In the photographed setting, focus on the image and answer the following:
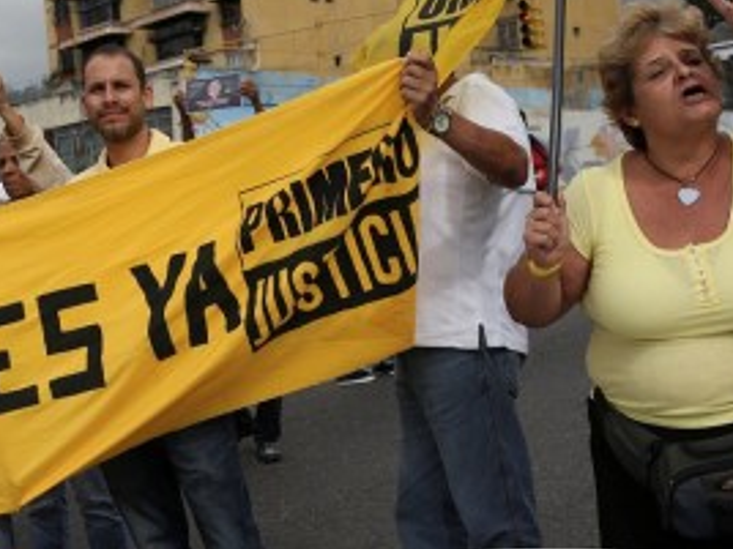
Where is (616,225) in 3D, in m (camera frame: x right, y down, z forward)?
(0.55, -0.11, 2.67)

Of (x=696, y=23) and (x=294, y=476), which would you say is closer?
(x=696, y=23)

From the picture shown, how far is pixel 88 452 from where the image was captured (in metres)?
3.36

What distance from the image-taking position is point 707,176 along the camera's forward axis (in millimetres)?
2681

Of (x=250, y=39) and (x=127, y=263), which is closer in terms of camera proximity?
(x=127, y=263)

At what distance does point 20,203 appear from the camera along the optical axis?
11.7 ft

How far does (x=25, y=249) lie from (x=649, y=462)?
1.95 metres

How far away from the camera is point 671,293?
2.55 meters

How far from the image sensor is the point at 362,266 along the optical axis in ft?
11.5

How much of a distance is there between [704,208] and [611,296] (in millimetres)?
275

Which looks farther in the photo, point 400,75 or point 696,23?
point 400,75

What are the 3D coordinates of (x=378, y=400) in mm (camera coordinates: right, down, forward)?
(72, 792, 7548)

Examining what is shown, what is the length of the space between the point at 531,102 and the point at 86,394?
44.5 m

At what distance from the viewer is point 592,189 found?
2.74 m

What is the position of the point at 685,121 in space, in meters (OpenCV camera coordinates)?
(0.68, -0.33, 2.61)

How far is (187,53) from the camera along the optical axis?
53854 mm

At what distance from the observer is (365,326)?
11.4 ft

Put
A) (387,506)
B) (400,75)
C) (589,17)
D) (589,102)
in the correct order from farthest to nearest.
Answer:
(589,17), (589,102), (387,506), (400,75)

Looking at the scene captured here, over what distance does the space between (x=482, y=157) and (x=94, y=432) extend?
4.41ft

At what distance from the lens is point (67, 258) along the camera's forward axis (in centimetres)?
352

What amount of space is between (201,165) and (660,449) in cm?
165

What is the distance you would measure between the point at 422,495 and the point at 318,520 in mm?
1697

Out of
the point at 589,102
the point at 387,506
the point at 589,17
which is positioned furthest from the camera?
the point at 589,17
